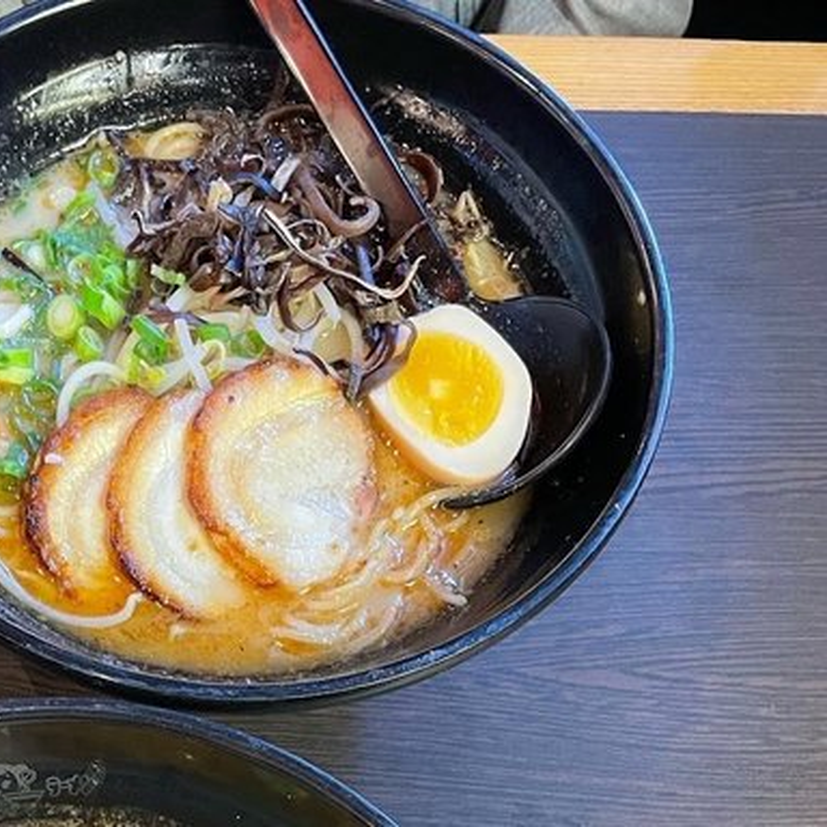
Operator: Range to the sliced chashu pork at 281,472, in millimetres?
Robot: 518
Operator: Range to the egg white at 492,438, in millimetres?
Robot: 525
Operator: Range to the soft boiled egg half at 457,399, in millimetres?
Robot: 532
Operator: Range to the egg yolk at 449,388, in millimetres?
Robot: 534
